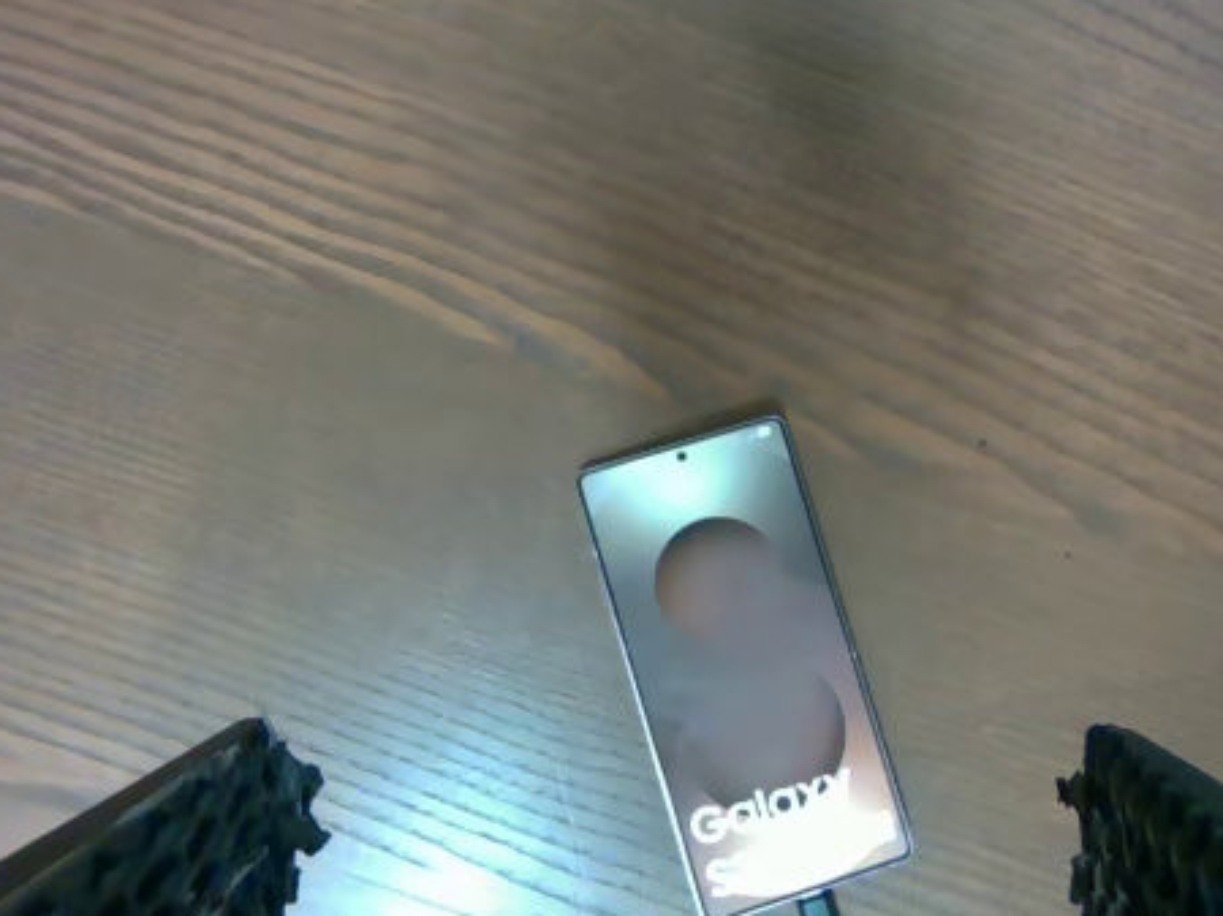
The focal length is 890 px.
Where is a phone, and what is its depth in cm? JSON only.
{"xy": [743, 664], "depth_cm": 31.0}
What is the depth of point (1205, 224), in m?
0.356
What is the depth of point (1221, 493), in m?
0.344
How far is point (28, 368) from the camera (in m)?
0.305
